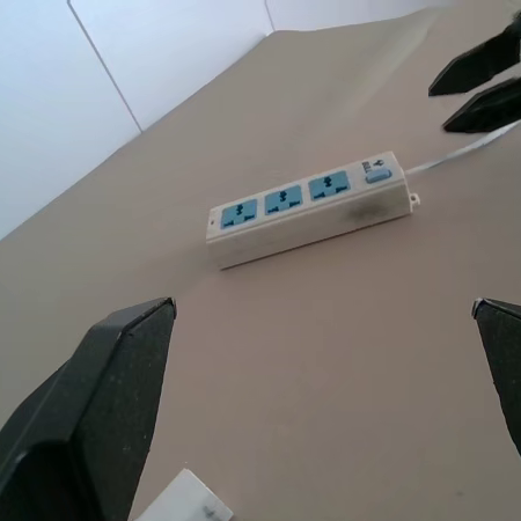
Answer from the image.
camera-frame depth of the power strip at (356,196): 0.377 m
